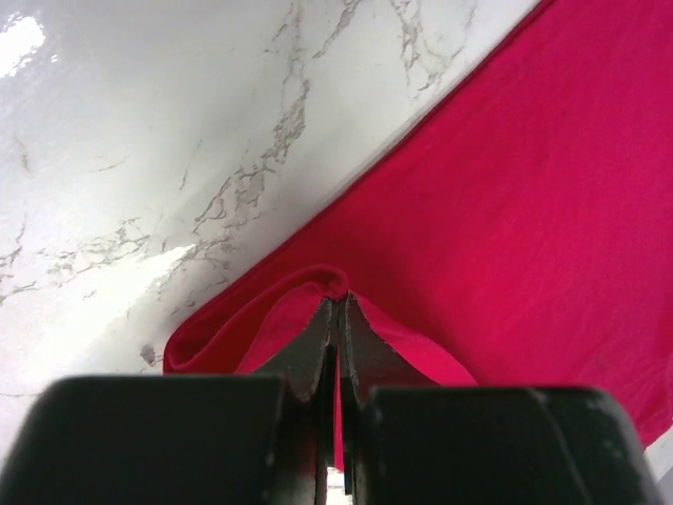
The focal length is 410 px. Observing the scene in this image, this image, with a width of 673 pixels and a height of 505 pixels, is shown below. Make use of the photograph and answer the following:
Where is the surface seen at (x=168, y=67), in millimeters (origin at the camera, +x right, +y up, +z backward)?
(-60, 65, -142)

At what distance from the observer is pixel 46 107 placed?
13.1 centimetres

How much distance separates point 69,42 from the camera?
0.128 m

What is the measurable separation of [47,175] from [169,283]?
0.059 meters

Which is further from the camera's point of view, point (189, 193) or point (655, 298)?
point (655, 298)

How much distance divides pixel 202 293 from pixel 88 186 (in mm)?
62

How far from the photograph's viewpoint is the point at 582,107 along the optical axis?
0.239m

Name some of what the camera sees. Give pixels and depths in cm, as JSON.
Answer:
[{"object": "cloth", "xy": [505, 210], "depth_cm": 24.5}]

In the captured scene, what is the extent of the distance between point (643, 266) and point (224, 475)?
0.419m

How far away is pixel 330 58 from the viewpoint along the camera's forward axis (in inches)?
6.50

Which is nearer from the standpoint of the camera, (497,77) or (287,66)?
(287,66)

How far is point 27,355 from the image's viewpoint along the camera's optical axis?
0.159m

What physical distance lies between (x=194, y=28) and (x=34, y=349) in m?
0.136

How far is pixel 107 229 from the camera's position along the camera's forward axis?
6.07 inches

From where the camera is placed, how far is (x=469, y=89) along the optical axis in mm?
200

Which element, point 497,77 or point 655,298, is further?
point 655,298

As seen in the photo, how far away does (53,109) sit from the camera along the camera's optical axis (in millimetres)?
132

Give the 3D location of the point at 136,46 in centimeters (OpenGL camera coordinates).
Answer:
(-6.9, 6.9, -13.6)
